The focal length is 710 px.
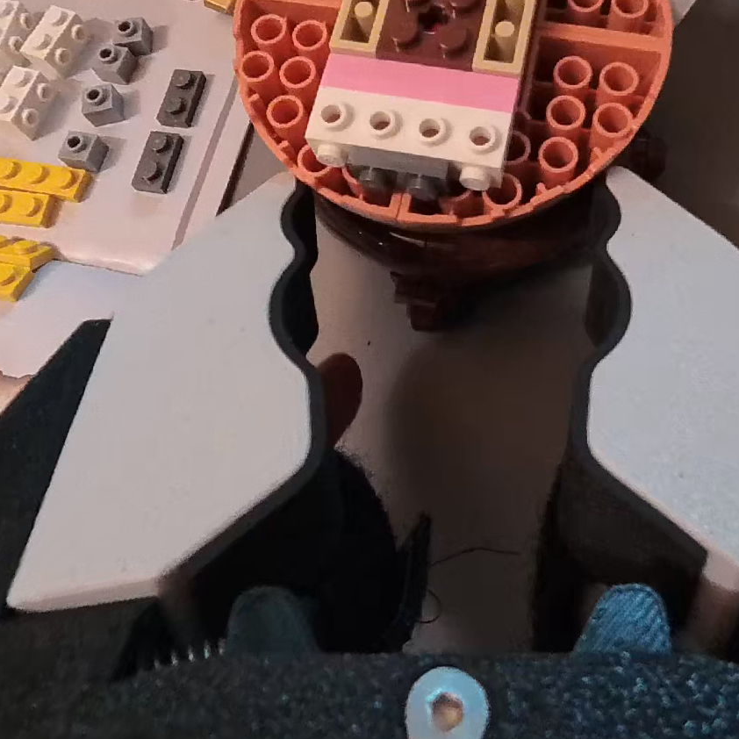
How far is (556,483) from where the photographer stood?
0.506ft

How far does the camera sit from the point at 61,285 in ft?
0.59

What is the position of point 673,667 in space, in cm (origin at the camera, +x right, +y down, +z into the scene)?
(2.3, 2.1, 5.5)

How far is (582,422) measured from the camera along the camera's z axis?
0.08m

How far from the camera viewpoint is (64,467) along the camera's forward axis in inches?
3.17

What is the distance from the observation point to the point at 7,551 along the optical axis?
7.4cm

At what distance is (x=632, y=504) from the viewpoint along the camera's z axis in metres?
0.07

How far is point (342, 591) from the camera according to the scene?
15.6cm

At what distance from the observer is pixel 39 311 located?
176 mm

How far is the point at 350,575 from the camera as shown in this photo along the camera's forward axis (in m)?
0.16
